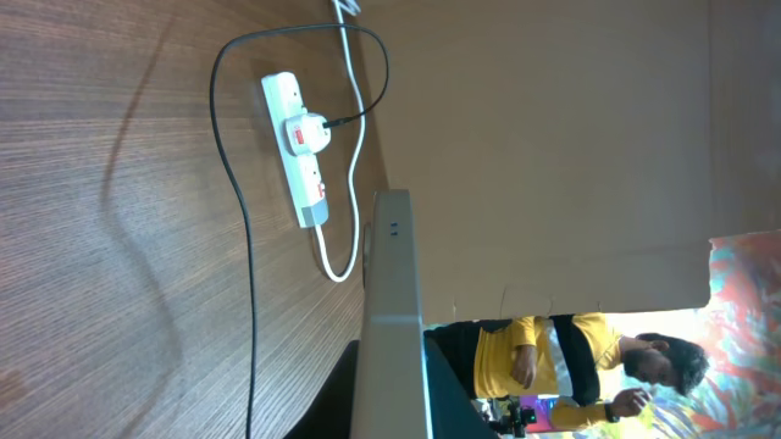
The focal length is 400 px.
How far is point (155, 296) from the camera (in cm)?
32.0
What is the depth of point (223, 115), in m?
0.42
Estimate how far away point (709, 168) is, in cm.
75.8
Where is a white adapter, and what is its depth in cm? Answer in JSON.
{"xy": [302, 134], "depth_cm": 48.9}
